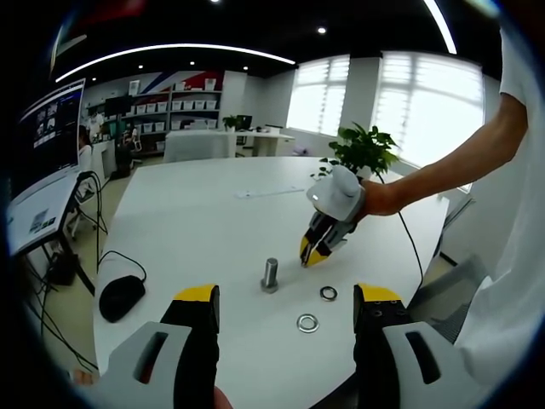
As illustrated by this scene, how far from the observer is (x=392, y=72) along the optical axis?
1898 mm

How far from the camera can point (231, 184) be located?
73.0 centimetres

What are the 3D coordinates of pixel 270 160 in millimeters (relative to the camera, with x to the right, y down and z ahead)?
(-75, -325, 1199)

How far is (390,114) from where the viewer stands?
2192 mm

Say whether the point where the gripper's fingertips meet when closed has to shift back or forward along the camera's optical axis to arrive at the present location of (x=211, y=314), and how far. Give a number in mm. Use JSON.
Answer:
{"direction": "back", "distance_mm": 40}

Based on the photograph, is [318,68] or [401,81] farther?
[318,68]

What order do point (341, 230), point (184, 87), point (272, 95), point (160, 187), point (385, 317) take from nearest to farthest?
point (385, 317)
point (341, 230)
point (160, 187)
point (184, 87)
point (272, 95)

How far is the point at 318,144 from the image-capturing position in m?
3.522

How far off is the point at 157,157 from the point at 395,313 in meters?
5.001

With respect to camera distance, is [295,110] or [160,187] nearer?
[160,187]

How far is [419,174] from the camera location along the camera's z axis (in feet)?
0.778

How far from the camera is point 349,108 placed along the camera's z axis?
2755 mm

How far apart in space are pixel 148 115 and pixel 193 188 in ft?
14.985

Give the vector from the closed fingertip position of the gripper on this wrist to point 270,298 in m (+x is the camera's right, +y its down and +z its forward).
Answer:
(-0.023, 0.100, 0.172)

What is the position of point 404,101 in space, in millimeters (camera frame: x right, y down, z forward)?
(1886, -1636, 1926)

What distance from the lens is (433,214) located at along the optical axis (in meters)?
0.798

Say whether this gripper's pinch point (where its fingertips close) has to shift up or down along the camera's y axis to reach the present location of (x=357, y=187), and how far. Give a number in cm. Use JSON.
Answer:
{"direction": "up", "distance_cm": 8.7}

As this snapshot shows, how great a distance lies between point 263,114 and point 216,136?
15.730ft

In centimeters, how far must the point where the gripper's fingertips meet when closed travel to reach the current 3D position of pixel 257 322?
17.9

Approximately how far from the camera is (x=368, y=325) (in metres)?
0.061

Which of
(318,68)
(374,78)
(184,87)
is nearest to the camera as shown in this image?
(374,78)

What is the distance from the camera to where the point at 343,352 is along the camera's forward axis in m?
0.200

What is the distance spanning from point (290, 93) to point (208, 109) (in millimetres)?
2282

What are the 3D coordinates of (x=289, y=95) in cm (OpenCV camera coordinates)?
(20.6, -301.0, 411.1)

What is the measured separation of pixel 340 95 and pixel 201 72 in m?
3.808

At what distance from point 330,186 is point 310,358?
26.1 centimetres

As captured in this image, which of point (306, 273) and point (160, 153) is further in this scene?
point (160, 153)
